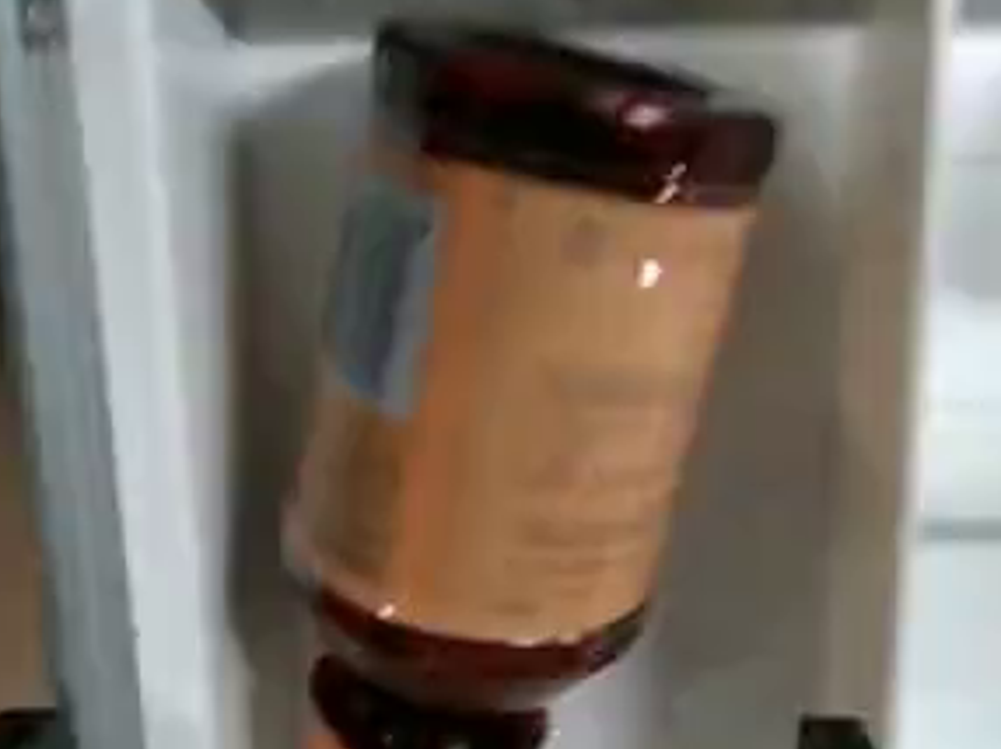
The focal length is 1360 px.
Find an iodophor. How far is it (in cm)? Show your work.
Location: (526, 393)
Opposite edges: (310, 431), (675, 499)
Size in the image = √((675 − 310)² + (499 − 431)²) = 371 px
True size ≈ 4.0 cm
Distance from the camera = focal length × true size ÷ size in the image = 1360 × 4.0 ÷ 371 = 14.7 cm
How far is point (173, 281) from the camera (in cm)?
14.0
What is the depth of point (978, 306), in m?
0.174
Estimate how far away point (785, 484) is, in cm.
17.9
